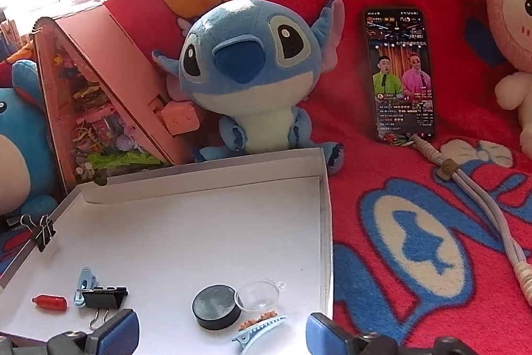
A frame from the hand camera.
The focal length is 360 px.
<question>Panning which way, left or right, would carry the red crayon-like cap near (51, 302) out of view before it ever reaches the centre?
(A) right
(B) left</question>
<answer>(A) right</answer>
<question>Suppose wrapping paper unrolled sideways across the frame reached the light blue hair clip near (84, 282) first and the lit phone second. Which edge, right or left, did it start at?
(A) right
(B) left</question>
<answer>(B) left</answer>
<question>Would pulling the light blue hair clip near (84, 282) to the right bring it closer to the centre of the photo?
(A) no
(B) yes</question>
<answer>(B) yes</answer>
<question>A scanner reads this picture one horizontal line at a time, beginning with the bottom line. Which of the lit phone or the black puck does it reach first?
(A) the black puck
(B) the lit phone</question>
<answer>(A) the black puck</answer>
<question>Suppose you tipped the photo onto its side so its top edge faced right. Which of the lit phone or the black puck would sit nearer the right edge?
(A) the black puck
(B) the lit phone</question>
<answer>(B) the lit phone</answer>
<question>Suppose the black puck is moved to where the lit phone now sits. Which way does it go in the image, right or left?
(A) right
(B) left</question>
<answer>(A) right</answer>
